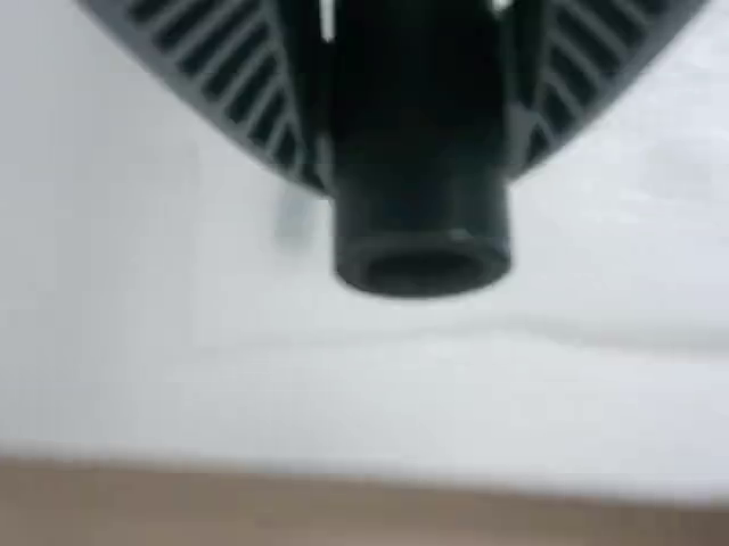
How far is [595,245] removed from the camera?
198 millimetres

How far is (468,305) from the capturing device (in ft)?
0.659

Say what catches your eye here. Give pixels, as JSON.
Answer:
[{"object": "black sleeve", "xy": [422, 246]}]

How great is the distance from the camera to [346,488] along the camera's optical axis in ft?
0.674

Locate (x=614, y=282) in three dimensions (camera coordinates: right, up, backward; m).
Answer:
(0.092, -0.004, -0.198)

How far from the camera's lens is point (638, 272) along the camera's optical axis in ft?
0.649

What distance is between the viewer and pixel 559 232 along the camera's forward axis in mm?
198

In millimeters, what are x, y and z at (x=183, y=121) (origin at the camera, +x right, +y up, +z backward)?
(-74, 58, -197)

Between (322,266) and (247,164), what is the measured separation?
0.049 m

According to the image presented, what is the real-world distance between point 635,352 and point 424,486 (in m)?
0.098

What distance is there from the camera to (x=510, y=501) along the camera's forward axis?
204 millimetres

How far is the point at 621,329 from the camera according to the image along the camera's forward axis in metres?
0.200

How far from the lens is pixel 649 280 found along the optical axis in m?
0.198
